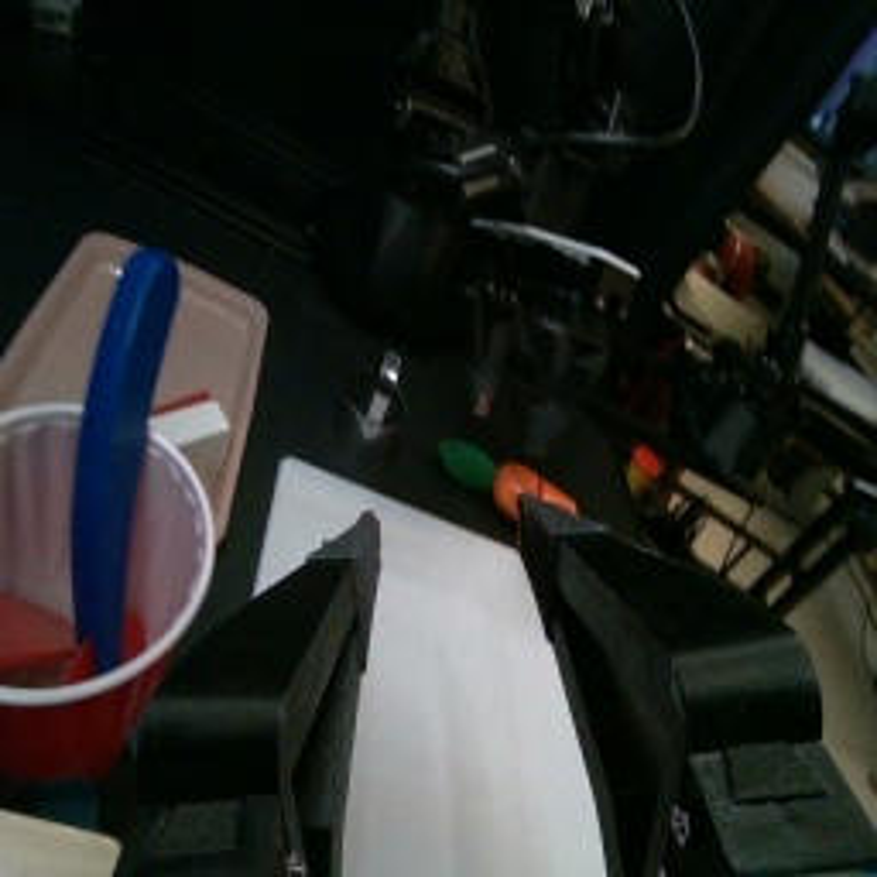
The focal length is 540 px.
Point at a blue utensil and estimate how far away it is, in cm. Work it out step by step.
Position in the image: (125, 399)
Opposite edges: (75, 451), (143, 462)
Span in the image = sqrt((143 - 75)**2 + (462 - 451)**2) = 69 px
Actual span ~ 2.5 cm
Distance = focal length * actual span / span in the image = 540 * 2.5 / 69 = 19.6 cm
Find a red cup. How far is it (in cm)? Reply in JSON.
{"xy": [169, 563], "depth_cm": 23.3}
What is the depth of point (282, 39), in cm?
61.3
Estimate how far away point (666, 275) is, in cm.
70.2
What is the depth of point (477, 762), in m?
0.339
